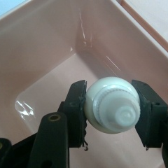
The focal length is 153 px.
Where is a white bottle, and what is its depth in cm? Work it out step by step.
Location: (112, 105)
Endpoints: (112, 77), (112, 134)
Apparent size = 134 - 77 = 57 px
Actual size: about 3.1 cm
Distance = focal length * actual size / apparent size = 153 * 3.1 / 57 = 8.3 cm
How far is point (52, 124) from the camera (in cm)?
6.5
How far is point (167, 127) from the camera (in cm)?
7.1
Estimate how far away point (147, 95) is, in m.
0.083
